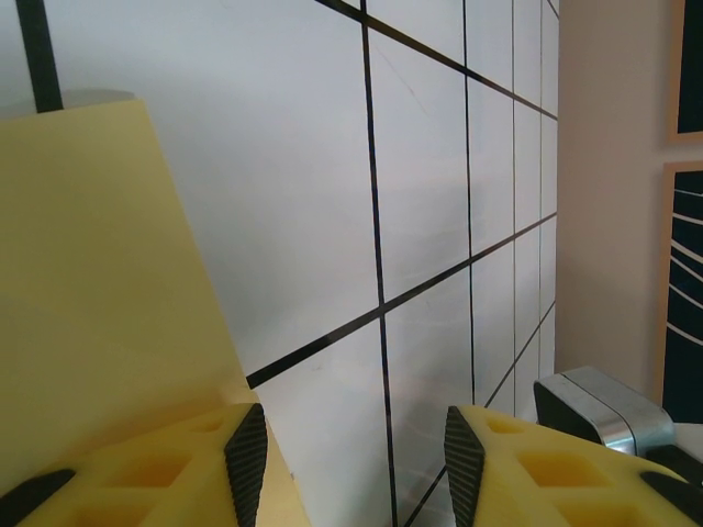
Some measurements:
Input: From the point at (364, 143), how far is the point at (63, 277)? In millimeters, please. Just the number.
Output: 102
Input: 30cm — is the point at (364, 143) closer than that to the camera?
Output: yes
